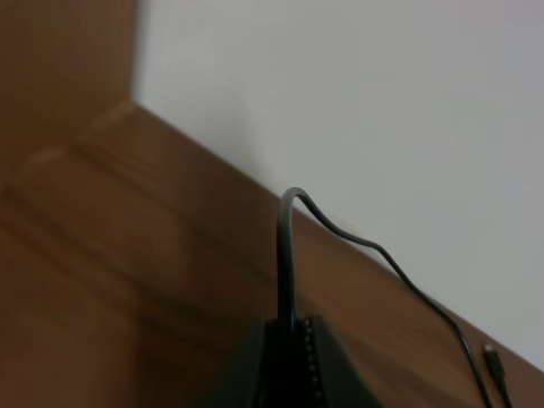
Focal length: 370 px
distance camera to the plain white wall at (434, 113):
23.0 cm
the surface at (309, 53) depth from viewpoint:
24.4 cm
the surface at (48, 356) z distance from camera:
21.1 cm
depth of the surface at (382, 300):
31.5 cm
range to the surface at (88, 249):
25.4 cm
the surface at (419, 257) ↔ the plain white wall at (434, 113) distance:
13.2 cm
